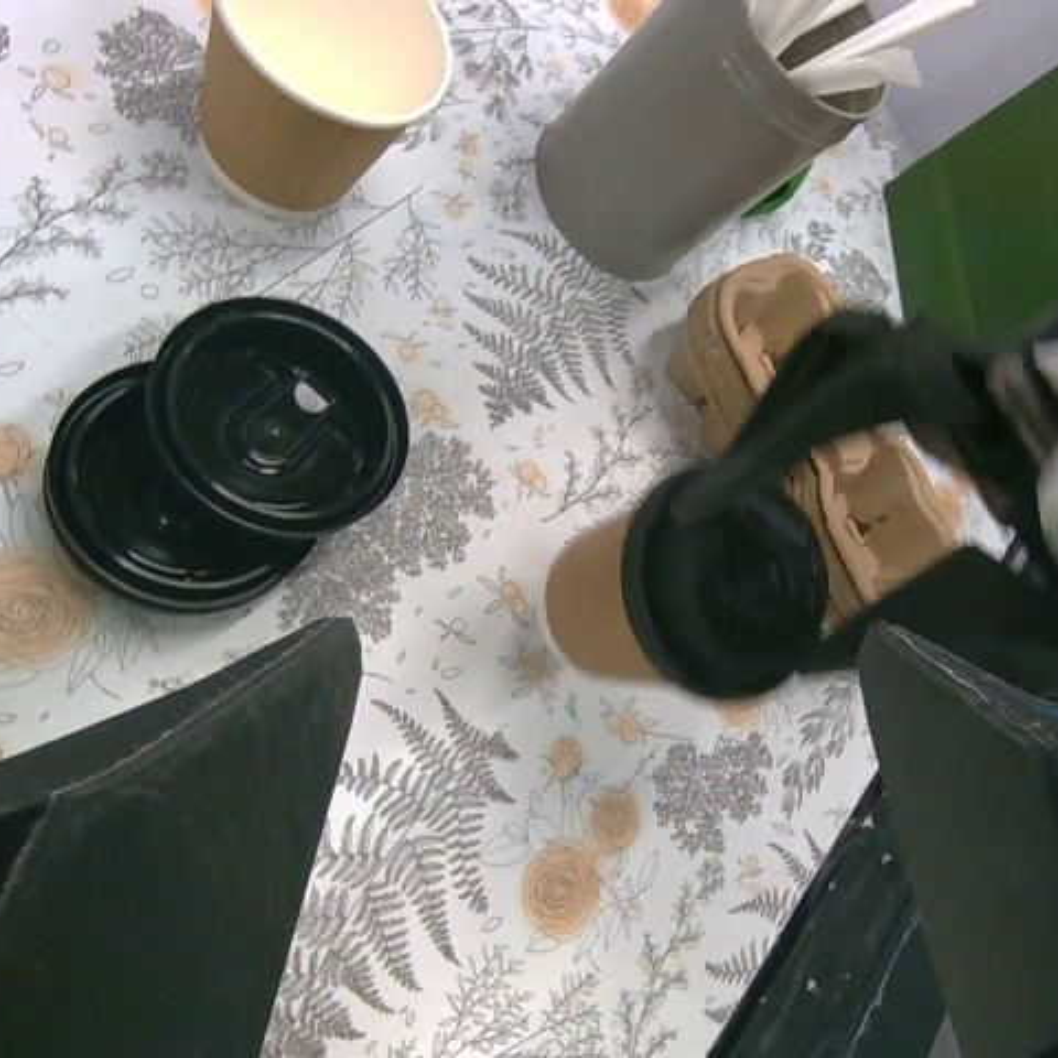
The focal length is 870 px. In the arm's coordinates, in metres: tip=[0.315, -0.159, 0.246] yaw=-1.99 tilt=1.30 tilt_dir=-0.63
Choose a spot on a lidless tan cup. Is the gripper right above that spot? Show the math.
Lidless tan cup: pixel (314, 87)
Going straight down, the gripper lands at: (260, 751)
Gap right in the image ≈ -0.038 m (as if seen from straight overhead; perspective puts the point's pixel right of the landing spot)
Gap up in the image ≈ 0.216 m
Image right, in the arm's axes = (cos(yaw), sin(yaw)) = (cos(-1.99), sin(-1.99)) = (-0.407, -0.913)
Image up, in the arm's axes = (-sin(yaw), cos(yaw)) = (0.913, -0.407)
Move = gap right · image right + gap up · image up = -0.038 · (-0.407, -0.913) + 0.216 · (0.913, -0.407) = (0.213, -0.053) m
Target = tip + move = (0.315, -0.159) + (0.213, -0.053) = (0.528, -0.212) m
Distance to move = √(0.213² + (-0.053)²) = 0.219 m
Lined up (within 0.02 m)? 0.219 ≥ 0.02, so no
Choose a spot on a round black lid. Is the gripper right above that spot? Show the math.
Round black lid: pixel (278, 419)
Going straight down, the gripper lands at: (260, 751)
Gap right in the image ≈ -0.023 m (as if seen from straight overhead; perspective puts the point's pixel right of the landing spot)
Gap up in the image ≈ 0.109 m
Image right, in the arm's axes = (cos(yaw), sin(yaw)) = (cos(-1.99), sin(-1.99)) = (-0.407, -0.913)
Image up, in the arm's axes = (-sin(yaw), cos(yaw)) = (0.913, -0.407)
Move = gap right · image right + gap up · image up = -0.023 · (-0.407, -0.913) + 0.109 · (0.913, -0.407) = (0.109, -0.023) m
Target = tip + move = (0.315, -0.159) + (0.109, -0.023) = (0.424, -0.182) m
Distance to move = √(0.109² + (-0.023)²) = 0.111 m
Lined up (within 0.02 m)? 0.111 ≥ 0.02, so no
